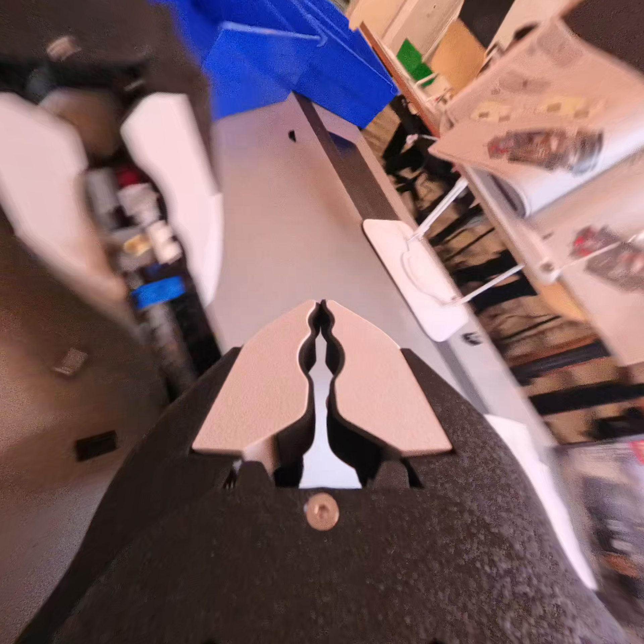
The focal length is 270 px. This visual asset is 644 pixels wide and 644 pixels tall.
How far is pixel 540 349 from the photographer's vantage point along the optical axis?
2593 mm

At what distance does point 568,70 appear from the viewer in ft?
0.938

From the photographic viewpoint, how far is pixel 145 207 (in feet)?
0.378

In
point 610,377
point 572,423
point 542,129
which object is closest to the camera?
point 542,129

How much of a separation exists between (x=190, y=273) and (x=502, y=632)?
0.141 metres

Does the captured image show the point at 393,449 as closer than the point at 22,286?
Yes

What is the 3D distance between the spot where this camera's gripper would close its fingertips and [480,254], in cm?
364.8

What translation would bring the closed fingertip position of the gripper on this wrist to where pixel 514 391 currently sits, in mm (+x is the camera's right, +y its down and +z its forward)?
(332, 129, 321)

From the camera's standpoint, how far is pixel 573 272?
0.287 metres

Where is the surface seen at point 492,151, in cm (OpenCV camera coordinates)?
(18.6, -18.7, 29.5)

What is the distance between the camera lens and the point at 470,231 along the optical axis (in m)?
3.287

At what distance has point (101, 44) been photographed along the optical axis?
10.2 centimetres

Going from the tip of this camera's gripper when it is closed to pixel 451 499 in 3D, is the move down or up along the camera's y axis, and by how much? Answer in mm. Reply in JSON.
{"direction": "down", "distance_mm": 44}

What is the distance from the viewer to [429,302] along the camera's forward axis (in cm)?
43.1

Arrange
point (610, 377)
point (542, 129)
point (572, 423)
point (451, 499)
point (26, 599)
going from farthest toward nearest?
point (610, 377), point (572, 423), point (542, 129), point (26, 599), point (451, 499)

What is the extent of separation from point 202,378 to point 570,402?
1.896m

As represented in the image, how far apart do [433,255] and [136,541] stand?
1.855 feet

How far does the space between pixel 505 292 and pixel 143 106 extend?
2527 mm

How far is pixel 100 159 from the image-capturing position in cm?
13.3

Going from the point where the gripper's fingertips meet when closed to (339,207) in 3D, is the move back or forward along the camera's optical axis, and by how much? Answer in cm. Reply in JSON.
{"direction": "forward", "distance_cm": 26.7}

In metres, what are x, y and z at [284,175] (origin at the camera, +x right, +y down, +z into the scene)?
(-0.050, -0.197, 0.363)

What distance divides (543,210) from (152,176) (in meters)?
0.370

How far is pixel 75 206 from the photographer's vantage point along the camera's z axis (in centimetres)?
10.9

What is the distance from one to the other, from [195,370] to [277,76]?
15.65 inches

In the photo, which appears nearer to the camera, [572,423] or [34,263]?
[34,263]

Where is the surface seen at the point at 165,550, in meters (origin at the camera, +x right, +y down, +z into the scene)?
(-0.026, 0.038, 0.045)

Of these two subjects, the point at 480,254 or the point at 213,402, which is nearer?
the point at 213,402
